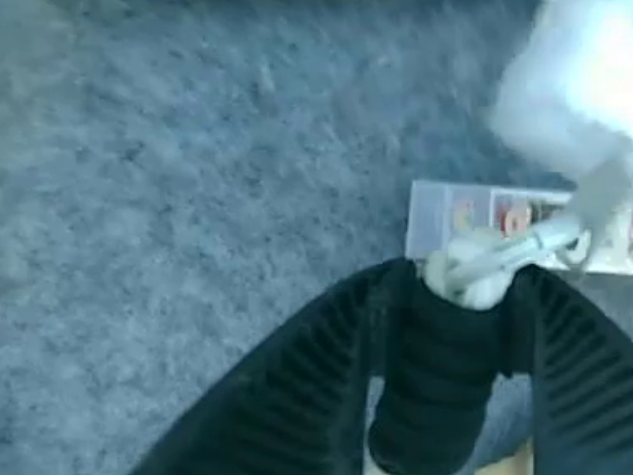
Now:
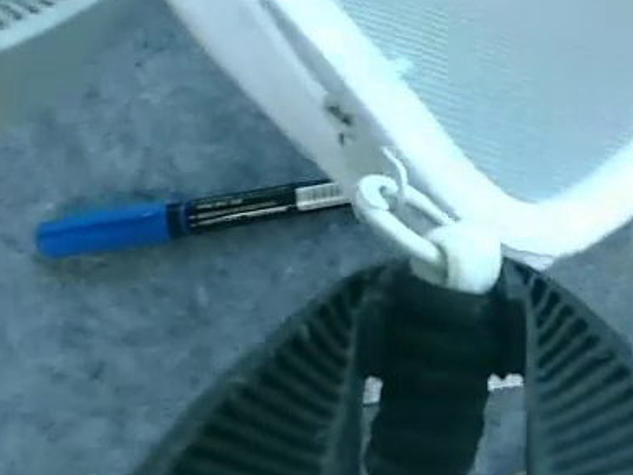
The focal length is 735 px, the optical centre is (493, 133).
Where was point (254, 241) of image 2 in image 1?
[336, 10]
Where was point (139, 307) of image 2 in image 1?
[183, 78]
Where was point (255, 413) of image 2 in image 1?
on the gripper
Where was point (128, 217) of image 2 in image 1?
out of view
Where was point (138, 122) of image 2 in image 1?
out of view
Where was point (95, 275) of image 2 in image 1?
[122, 27]
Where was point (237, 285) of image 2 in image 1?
[313, 69]
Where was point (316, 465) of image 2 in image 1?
on the gripper
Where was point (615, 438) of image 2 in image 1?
on the gripper
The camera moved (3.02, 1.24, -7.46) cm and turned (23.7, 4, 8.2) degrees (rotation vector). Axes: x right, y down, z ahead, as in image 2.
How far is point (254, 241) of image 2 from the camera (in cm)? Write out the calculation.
Match in image 1: (336, 10)
Lens distortion: small
With the camera's turn undone = (336, 10) rotated by (-23.7, -4, -8.2) degrees = (282, 348)
Shift in y = 348 - 241 = 107 px
Pixels from centre = 348 - 133 = 215 px
Depth = (focal length * move down - pixels from centre * move ahead) / shift = (735 * 1.24 - 215 * (-7.46)) / 107 = (911.4 - (-1603.9)) / 107 = 2515.3 / 107 = 23.5 cm
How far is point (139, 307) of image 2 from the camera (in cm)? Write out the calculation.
Match in image 1: (183, 78)
Lens distortion: small
With the camera's turn undone = (183, 78) rotated by (-23.7, -4, -8.2) degrees = (113, 451)
Shift in y = 451 - 307 = 144 px
Pixels from centre = 451 - 133 = 318 px
Depth = (focal length * move down - pixels from centre * move ahead) / shift = (735 * 1.24 - 318 * (-7.46)) / 144 = (911.4 - (-2372.28)) / 144 = 3283.68 / 144 = 22.8 cm
